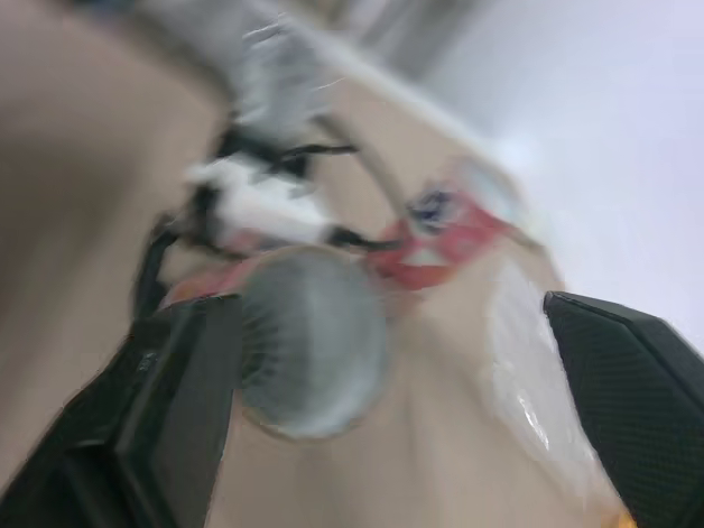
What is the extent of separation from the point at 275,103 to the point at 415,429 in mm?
262

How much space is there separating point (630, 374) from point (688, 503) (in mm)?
19

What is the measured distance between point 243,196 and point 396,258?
0.172 meters

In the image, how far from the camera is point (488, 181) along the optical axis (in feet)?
1.109

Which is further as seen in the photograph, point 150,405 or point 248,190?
point 248,190

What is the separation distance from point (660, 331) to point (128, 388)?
84mm

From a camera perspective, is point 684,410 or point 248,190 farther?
point 248,190

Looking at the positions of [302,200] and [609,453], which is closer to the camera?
[609,453]

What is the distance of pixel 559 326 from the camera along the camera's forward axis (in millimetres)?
97

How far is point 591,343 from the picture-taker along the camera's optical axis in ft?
0.276

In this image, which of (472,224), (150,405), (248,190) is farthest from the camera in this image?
(472,224)

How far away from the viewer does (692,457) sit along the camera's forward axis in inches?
2.43

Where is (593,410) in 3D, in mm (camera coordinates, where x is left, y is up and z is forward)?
(-46, -28, 83)

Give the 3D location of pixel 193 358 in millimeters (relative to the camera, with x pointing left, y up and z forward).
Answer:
(25, -15, 69)

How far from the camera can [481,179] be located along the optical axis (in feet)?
1.099

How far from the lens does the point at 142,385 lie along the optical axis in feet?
0.198

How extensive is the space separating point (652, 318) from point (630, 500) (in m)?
0.031

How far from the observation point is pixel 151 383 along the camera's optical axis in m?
0.060

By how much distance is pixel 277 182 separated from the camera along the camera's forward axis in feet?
0.793

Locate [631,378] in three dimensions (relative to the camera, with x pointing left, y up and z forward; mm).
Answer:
(-46, -19, 71)

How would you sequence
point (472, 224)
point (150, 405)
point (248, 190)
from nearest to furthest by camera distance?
1. point (150, 405)
2. point (248, 190)
3. point (472, 224)

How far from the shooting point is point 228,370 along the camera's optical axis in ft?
0.298

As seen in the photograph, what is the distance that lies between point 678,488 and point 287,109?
0.244 metres
